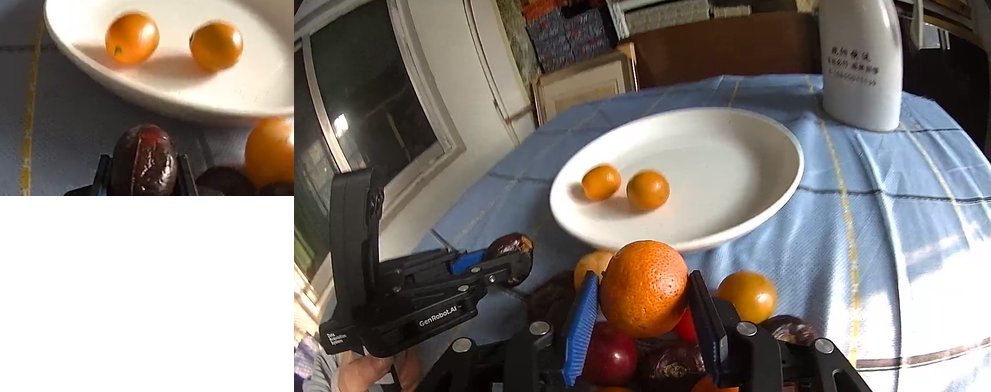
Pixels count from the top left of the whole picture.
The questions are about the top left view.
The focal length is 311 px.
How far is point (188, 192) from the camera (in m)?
0.09
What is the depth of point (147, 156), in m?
0.11
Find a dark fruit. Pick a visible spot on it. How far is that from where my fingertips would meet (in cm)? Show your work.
Where the fingertips would meet: at (141, 169), depth ≈ 13.1 cm
Dark fruit: at (144, 183), depth ≈ 9.8 cm
Ahead = object depth − fingertip depth = 9.8 − 13.1 = -3.3 cm
Right of the fingertips ≈ 0.1 cm
Down from the fingertips ≈ -0.4 cm
Straight-line distance = √(ahead² + right² + down²) = √((-3.3)² + 0.1² + (-0.4)²) = 3.3 cm
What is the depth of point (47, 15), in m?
0.21
